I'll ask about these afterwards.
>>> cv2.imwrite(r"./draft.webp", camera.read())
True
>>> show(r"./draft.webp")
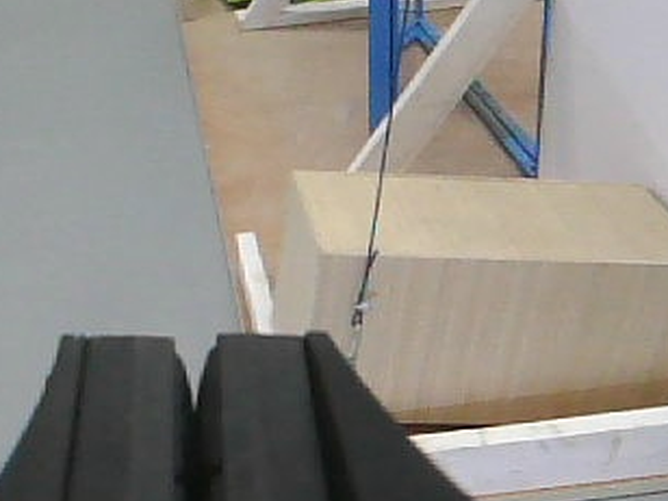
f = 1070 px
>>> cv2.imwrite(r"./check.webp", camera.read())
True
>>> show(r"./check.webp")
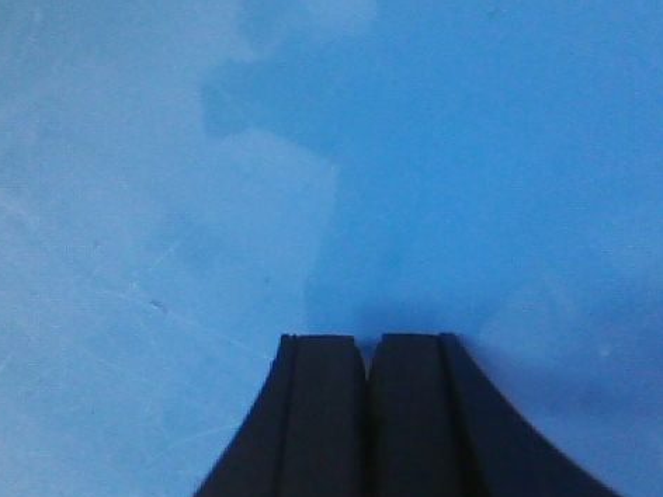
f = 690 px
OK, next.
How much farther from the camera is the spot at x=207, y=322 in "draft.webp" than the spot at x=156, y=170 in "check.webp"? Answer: 161 cm
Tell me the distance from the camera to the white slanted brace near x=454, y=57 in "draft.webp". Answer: 180 cm
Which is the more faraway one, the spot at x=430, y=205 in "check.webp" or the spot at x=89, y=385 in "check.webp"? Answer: The spot at x=89, y=385 in "check.webp"
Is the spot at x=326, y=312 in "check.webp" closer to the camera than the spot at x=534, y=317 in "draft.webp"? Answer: Yes
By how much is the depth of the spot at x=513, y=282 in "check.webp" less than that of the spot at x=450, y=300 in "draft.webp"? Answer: 121 cm
